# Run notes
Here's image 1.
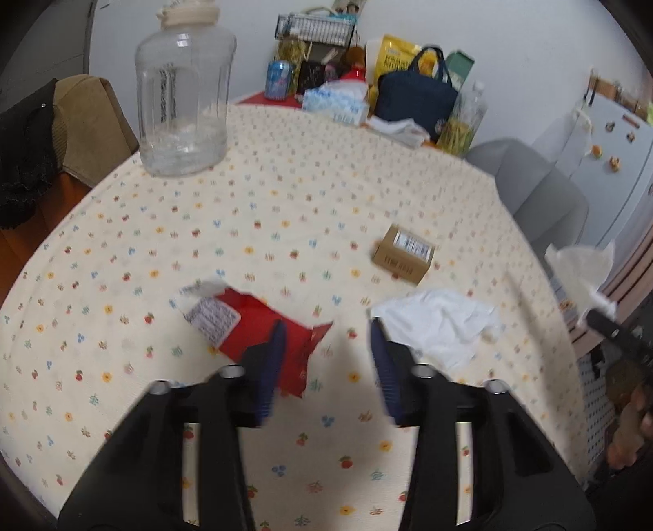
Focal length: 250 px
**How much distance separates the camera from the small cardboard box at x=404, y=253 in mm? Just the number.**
199

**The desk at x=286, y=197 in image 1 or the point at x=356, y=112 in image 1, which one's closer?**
desk at x=286, y=197 in image 1

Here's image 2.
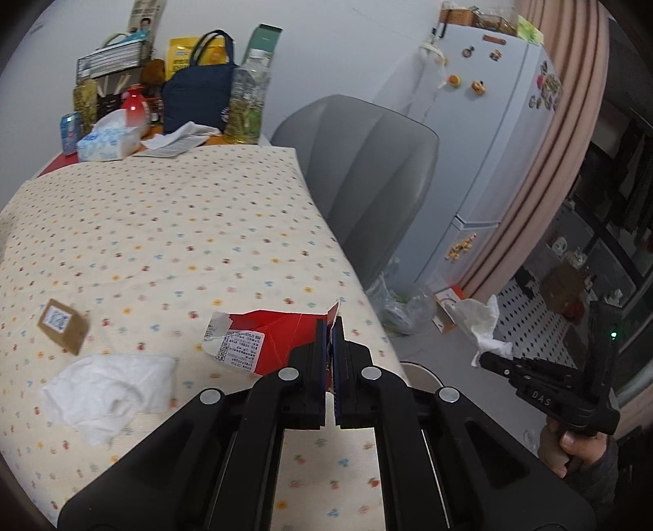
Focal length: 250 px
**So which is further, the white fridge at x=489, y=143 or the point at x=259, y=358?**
white fridge at x=489, y=143

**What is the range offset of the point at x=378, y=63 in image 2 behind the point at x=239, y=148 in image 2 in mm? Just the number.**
358

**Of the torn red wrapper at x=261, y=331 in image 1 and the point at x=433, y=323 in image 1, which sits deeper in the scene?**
point at x=433, y=323 in image 1

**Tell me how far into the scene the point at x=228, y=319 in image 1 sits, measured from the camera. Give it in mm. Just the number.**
154

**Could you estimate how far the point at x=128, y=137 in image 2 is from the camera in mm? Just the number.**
347

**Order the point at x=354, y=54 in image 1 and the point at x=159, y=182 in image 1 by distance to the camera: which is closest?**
point at x=159, y=182 in image 1

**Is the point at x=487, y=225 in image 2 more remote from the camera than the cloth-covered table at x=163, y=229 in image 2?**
Yes

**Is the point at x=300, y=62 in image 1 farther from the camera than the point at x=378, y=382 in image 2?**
Yes

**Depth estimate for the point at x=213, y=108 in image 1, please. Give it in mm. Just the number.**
230

